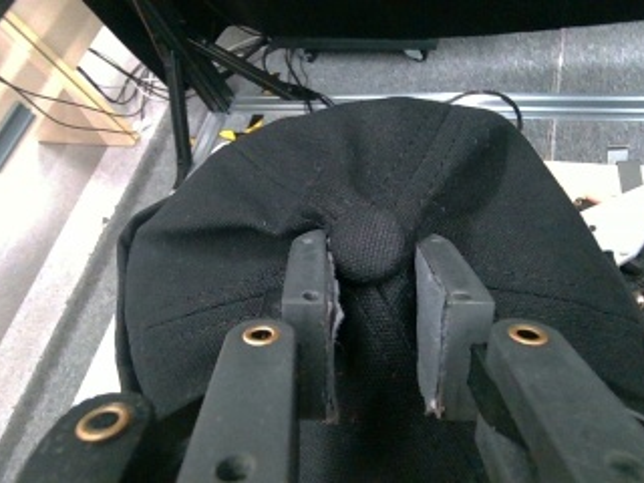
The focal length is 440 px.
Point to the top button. column 373, row 242
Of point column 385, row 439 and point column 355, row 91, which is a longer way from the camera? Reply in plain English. The more distant is point column 355, row 91.
